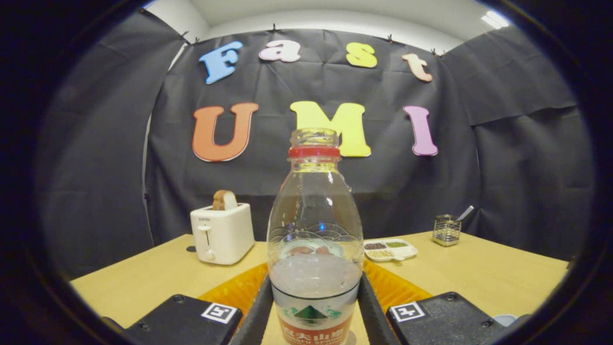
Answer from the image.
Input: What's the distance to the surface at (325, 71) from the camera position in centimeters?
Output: 85
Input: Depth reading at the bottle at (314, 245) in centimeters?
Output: 9
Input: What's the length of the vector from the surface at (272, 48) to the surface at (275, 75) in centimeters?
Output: 27
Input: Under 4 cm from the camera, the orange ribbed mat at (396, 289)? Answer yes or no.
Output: no
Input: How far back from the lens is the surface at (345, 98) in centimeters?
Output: 83
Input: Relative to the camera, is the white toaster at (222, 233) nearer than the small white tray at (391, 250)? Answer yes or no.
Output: yes
